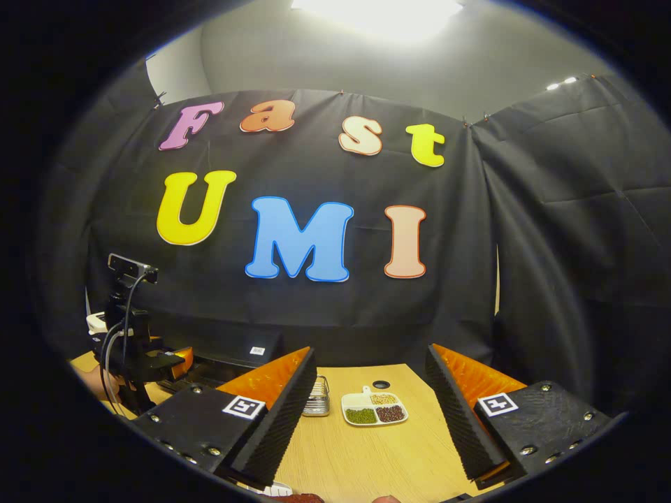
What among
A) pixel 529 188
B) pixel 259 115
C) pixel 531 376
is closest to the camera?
pixel 531 376

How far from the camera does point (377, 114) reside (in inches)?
32.74

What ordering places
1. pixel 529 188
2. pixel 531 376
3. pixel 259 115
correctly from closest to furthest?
pixel 531 376, pixel 529 188, pixel 259 115

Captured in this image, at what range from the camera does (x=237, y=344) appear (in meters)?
0.44

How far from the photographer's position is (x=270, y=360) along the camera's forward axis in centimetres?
39.3

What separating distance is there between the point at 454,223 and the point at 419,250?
0.676ft

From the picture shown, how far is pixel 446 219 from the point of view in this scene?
0.77 metres

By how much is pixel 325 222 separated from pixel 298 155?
314mm

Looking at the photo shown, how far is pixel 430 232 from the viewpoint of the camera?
0.76 metres

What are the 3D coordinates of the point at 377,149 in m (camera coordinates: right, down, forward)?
(0.151, -0.459, 0.791)

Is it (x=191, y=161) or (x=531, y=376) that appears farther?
(x=191, y=161)

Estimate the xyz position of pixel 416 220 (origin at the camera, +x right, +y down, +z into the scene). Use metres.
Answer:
(0.292, -0.130, 0.763)

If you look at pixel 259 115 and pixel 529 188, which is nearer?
pixel 529 188

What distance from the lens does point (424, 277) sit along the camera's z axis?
74.0 cm

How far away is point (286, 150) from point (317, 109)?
0.987 ft

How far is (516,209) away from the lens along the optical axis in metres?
0.64

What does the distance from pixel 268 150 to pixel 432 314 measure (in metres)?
0.93

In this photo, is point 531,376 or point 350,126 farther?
point 350,126

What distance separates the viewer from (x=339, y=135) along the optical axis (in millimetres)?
785

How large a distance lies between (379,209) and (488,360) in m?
0.82

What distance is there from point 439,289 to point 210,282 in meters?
0.81

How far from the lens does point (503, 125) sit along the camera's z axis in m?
0.69

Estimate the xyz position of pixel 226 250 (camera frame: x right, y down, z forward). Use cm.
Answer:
(-37.0, -0.6, 68.9)
